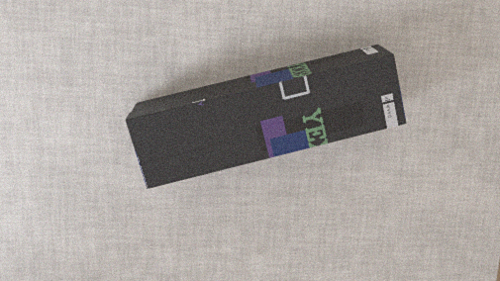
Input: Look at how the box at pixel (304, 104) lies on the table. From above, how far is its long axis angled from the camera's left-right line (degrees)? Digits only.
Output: 14
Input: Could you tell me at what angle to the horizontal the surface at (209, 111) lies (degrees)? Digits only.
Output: 0
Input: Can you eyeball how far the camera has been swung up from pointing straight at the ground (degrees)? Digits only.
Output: 19
